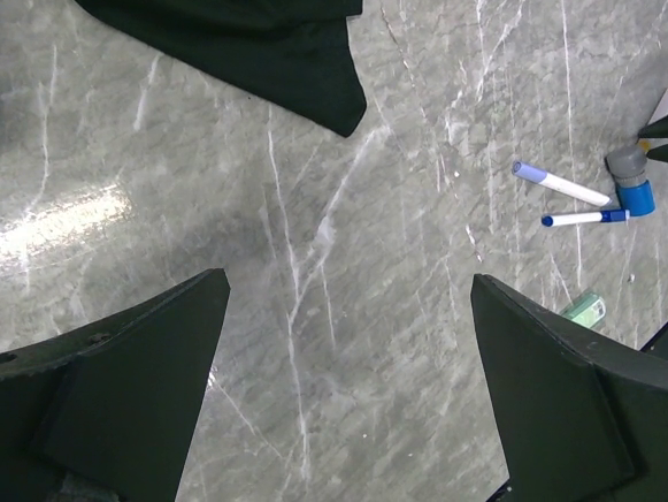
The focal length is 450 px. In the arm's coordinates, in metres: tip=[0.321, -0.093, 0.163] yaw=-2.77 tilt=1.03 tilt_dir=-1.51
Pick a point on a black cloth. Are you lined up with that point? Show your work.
Black cloth: pixel (254, 17)
Where the gripper would land, going straight down: (249, 272)
Gap right in the picture ≈ -0.009 m
Gap up in the picture ≈ 0.150 m
Picture right, in the arm's axes = (cos(yaw), sin(yaw)) = (cos(-2.77), sin(-2.77)) = (-0.932, -0.363)
Picture up, in the arm's axes = (-sin(yaw), cos(yaw)) = (0.363, -0.932)
Move = gap right · picture right + gap up · picture up = -0.009 · (-0.932, -0.363) + 0.150 · (0.363, -0.932) = (0.063, -0.137) m
New position = tip + move = (0.321, -0.093) + (0.063, -0.137) = (0.384, -0.230) m
Length of the move = √(0.063² + (-0.137)²) = 0.151 m
Lined up (within 0.02 m)? 0.151 ≥ 0.02, so no
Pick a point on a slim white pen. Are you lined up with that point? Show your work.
Slim white pen: pixel (524, 170)
Where the gripper would land, going straight down: (249, 272)
Gap right in the picture ≈ 0.228 m
Gap up in the picture ≈ 0.086 m
Picture right, in the arm's axes = (cos(yaw), sin(yaw)) = (cos(-2.77), sin(-2.77)) = (-0.932, -0.363)
Picture up, in the arm's axes = (-sin(yaw), cos(yaw)) = (0.363, -0.932)
Move = gap right · picture right + gap up · picture up = 0.228 · (-0.932, -0.363) + 0.086 · (0.363, -0.932) = (-0.181, -0.163) m
New position = tip + move = (0.321, -0.093) + (-0.181, -0.163) = (0.140, -0.256) m
Length of the move = √((-0.181)² + (-0.163)²) = 0.244 m
Lined up (within 0.02 m)? 0.244 ≥ 0.02, so no
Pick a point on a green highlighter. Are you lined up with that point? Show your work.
Green highlighter: pixel (586, 311)
Where the gripper would land, going straight down: (249, 272)
Gap right in the picture ≈ 0.305 m
Gap up in the picture ≈ -0.036 m
Picture right, in the arm's axes = (cos(yaw), sin(yaw)) = (cos(-2.77), sin(-2.77)) = (-0.932, -0.363)
Picture up, in the arm's axes = (-sin(yaw), cos(yaw)) = (0.363, -0.932)
Move = gap right · picture right + gap up · picture up = 0.305 · (-0.932, -0.363) + (-0.036) · (0.363, -0.932) = (-0.297, -0.077) m
New position = tip + move = (0.321, -0.093) + (-0.297, -0.077) = (0.024, -0.170) m
Length of the move = √((-0.297)² + (-0.077)²) = 0.307 m
Lined up (within 0.02 m)? 0.307 ≥ 0.02, so no
